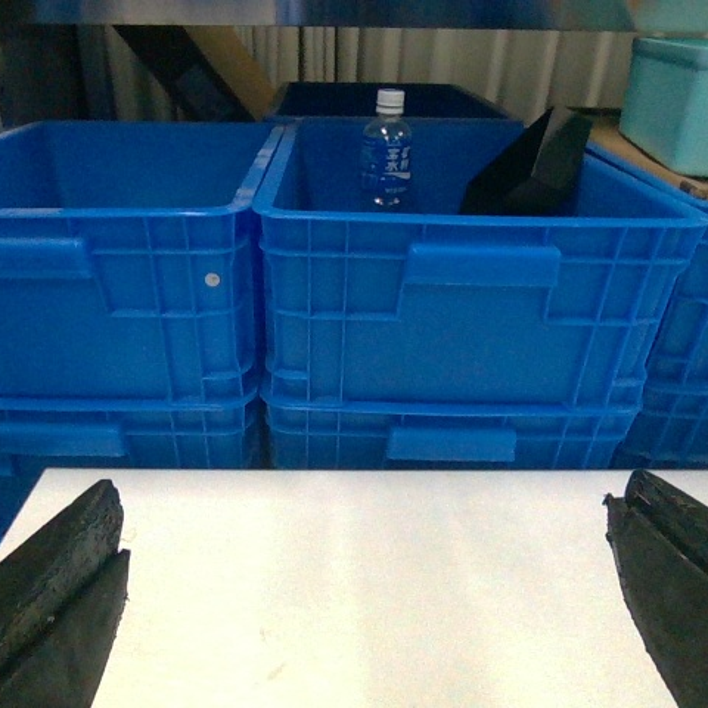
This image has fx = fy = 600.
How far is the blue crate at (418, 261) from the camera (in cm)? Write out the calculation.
Actual span ≈ 29.7 cm
Edge pixels: (264, 258), (683, 267)
Span in pixels = √((683 - 264)² + (267 - 258)²) = 419 px
Depth = focal length × actual span / span in pixels = 600 × 29.7 / 419 = 42.5 cm
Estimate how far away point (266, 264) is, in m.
0.430
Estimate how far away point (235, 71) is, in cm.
131.5
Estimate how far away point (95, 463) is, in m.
0.503
